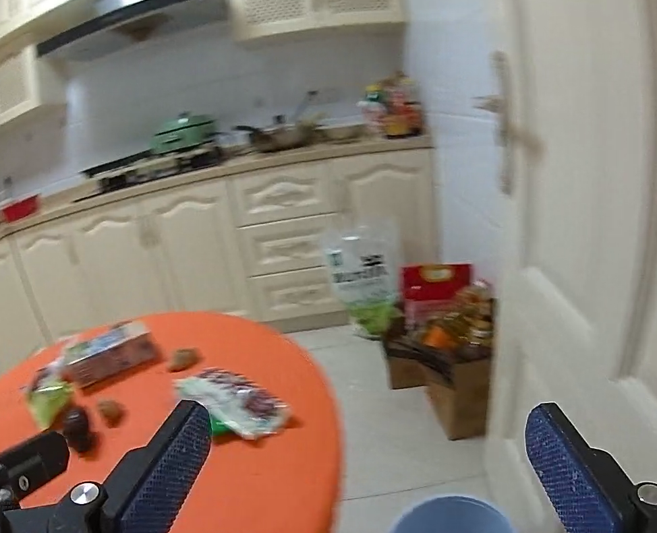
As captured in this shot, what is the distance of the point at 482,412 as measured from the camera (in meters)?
1.04

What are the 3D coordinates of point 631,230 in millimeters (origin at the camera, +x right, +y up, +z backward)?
(283, 39, -315)

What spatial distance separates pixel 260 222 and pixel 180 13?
1.02 metres

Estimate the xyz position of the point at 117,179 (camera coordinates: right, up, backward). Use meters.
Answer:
(-0.975, 0.410, -1.719)

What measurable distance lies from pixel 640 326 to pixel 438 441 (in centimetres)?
91.2

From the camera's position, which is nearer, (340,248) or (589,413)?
(589,413)

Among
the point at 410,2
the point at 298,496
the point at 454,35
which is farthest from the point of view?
the point at 410,2

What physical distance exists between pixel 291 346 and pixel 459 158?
3.252 feet

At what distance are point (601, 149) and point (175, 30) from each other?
2065 mm

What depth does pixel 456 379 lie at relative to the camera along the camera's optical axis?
3.281ft

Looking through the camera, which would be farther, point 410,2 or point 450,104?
point 410,2

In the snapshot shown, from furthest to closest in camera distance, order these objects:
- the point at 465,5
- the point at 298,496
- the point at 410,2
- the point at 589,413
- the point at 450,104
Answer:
1. the point at 410,2
2. the point at 450,104
3. the point at 465,5
4. the point at 589,413
5. the point at 298,496

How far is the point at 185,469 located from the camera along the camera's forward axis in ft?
0.29

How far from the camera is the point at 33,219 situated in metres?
1.57

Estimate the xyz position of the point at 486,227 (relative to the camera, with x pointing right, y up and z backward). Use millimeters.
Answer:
(437, 113, -1097)

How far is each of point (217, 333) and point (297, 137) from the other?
1330 millimetres

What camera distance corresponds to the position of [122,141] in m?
1.98

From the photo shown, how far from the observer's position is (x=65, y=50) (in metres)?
1.47

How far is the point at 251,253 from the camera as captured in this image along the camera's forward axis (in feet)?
5.43

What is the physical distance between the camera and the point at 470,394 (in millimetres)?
1018

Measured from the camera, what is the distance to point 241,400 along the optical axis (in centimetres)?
35.2

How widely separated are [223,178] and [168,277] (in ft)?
1.62

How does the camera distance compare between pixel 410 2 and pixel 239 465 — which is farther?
pixel 410 2
